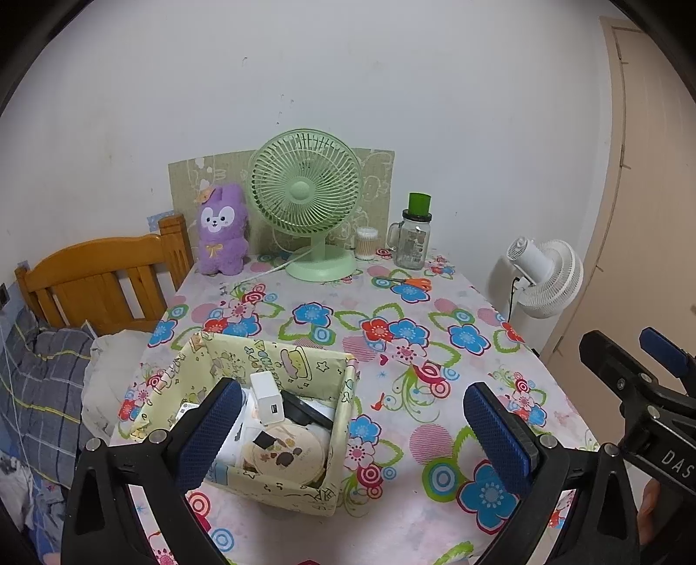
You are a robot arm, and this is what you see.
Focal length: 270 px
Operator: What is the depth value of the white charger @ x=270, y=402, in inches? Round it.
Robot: 10 in
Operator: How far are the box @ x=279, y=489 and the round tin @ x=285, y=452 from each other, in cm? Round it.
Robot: 8 cm
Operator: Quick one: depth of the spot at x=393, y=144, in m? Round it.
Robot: 0.60 m
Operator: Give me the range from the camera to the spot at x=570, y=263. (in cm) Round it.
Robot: 62 cm
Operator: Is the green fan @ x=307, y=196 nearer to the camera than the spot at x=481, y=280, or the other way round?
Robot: the green fan @ x=307, y=196
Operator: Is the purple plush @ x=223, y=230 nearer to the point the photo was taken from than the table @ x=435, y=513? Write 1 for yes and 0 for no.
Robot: 0
